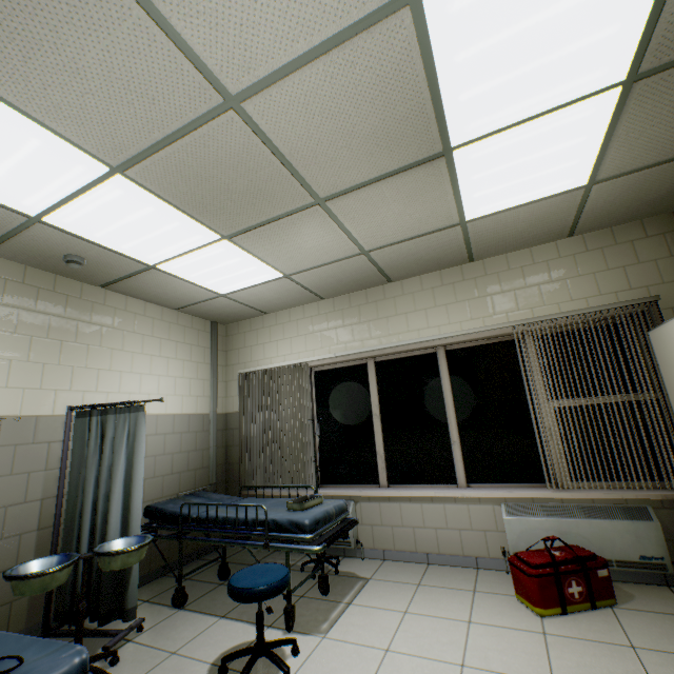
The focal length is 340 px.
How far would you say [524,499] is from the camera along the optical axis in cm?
340

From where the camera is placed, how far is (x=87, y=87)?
171 centimetres

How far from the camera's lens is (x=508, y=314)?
12.5 feet

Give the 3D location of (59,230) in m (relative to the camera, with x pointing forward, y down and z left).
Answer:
(2.81, -0.89, 2.32)

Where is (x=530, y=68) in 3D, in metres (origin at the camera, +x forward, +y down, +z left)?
(1.80, -1.43, -1.03)

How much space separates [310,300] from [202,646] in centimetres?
373

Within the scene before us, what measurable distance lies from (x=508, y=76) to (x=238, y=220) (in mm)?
2099

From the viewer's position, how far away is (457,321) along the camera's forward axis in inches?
158

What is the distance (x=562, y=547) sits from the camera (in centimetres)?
292

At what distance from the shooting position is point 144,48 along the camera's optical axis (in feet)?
5.10

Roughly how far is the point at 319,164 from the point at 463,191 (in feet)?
4.01

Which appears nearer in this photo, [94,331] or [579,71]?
[579,71]

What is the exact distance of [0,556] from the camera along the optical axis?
2773mm

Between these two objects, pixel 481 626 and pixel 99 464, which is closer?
pixel 481 626

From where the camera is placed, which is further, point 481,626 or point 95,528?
point 95,528

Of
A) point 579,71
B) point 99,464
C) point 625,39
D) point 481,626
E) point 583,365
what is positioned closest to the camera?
point 625,39

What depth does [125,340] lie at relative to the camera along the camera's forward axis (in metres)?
4.06

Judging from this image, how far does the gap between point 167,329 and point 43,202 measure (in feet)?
7.64

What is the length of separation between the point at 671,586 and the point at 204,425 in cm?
522

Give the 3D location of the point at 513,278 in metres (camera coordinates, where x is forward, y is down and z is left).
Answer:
(3.85, -0.67, -2.01)

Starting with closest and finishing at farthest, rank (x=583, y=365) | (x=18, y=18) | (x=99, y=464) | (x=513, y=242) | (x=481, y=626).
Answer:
(x=18, y=18) → (x=481, y=626) → (x=99, y=464) → (x=583, y=365) → (x=513, y=242)

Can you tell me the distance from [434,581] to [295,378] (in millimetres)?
2764

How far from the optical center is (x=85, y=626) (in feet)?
9.79
